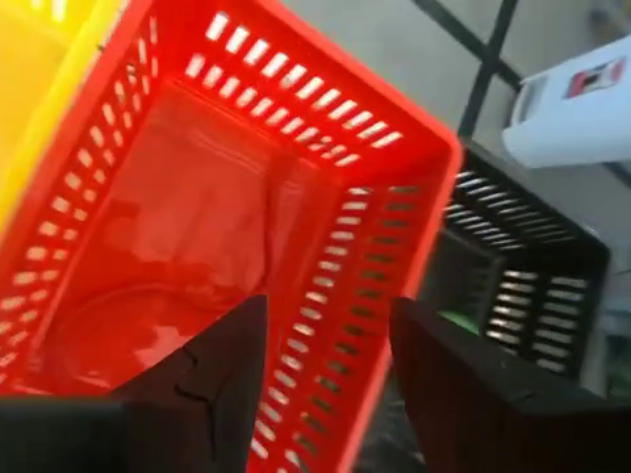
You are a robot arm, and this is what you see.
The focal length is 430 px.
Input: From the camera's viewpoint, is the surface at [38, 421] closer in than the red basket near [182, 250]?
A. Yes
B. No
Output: A.
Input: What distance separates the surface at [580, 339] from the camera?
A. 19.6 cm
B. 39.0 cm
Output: A.
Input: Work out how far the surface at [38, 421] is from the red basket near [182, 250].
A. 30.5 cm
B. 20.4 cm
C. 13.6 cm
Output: C.
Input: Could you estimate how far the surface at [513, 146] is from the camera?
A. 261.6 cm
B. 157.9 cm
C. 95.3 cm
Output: B.
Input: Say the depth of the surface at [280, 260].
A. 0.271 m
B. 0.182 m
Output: B.
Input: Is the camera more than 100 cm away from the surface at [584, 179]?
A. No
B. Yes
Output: B.
